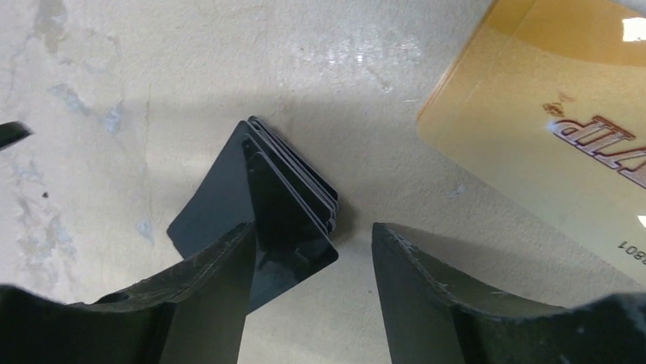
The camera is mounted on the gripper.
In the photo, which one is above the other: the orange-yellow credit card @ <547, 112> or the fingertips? the orange-yellow credit card @ <547, 112>
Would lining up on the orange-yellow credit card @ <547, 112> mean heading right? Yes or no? yes
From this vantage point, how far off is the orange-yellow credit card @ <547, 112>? 101mm
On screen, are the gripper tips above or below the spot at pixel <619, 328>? above
